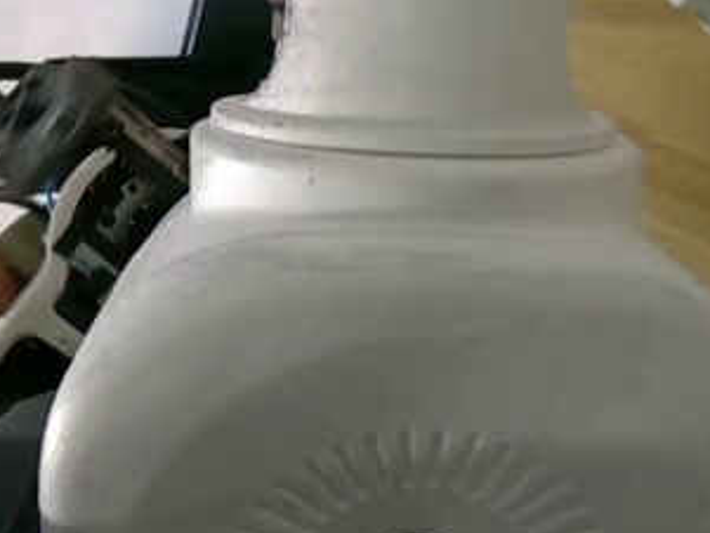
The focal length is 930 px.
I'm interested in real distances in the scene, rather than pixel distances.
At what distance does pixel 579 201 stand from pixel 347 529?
0.094ft

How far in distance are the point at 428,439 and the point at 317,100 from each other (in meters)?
0.026

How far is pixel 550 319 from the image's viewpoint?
62 millimetres

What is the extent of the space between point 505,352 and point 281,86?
1.04 inches

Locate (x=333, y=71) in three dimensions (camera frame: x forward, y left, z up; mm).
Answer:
(68, 2, 14)

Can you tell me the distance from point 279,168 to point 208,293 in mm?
11

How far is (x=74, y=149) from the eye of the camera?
23.6 centimetres

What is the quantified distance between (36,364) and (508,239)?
0.183m

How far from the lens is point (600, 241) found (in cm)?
6.7

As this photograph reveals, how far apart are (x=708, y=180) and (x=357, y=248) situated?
16.39 inches

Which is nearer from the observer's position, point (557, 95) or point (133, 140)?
point (557, 95)

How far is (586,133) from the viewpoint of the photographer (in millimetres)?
69

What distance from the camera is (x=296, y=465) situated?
0.063 metres

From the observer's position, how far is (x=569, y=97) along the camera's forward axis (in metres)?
0.072

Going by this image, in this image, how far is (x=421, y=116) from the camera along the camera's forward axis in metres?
0.066

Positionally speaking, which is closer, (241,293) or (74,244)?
(241,293)

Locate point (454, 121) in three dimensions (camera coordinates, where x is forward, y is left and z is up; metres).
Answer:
(0.066, -0.007, 0.010)

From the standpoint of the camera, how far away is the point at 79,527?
6.2 centimetres

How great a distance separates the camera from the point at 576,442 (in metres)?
0.064

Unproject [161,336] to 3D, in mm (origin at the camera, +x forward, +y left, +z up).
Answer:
(61, 13, -5)
